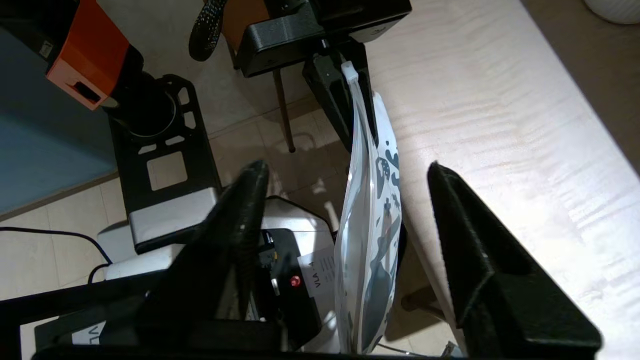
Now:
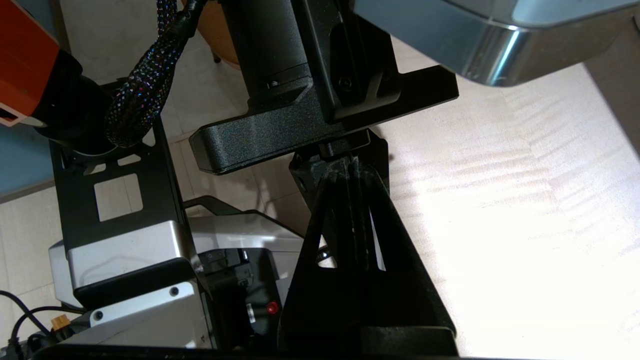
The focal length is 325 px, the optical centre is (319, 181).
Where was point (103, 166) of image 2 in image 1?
[154, 146]
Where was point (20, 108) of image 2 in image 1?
[103, 88]
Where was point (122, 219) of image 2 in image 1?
[172, 187]
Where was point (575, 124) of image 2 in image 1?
[535, 78]
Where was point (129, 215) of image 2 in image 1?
[177, 184]
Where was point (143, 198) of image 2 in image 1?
[187, 171]
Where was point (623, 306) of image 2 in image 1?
[575, 212]
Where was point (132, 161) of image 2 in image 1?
[177, 141]
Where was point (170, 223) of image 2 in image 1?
[210, 189]
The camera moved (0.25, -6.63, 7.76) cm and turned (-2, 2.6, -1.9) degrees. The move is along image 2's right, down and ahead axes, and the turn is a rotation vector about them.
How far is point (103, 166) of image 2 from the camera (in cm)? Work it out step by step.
Same point in image 1: (154, 146)
Lens distortion: small
Without the rotation = (154, 146) rotated by (2, -2.6, 1.9) degrees = (136, 128)
Parallax in y = 128 - 166 = -38 px
Pixels from centre = 128 - 181 = -53 px
Depth = (focal length × move down - pixels from centre × move ahead) / parallax = (325 × (-6.63) - (-53) × 7.76) / (-38) = (-2154.75 - (-411.28)) / (-38) = -1743.47 / (-38) = 45.9 cm
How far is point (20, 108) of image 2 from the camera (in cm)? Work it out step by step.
Same point in image 1: (103, 88)
Lens distortion: small
Without the rotation = (103, 88) rotated by (2, -2.6, 1.9) degrees = (82, 65)
Parallax in x = 82 - 20 = 62 px
Pixels from centre = 82 - 319 = -237 px
Depth = (focal length × move right - pixels from centre × move ahead) / parallax = (325 × 0.25 - (-237) × 7.76) / 62 = (81.25 - (-1839.12)) / 62 = 1920.37 / 62 = 31.0 cm
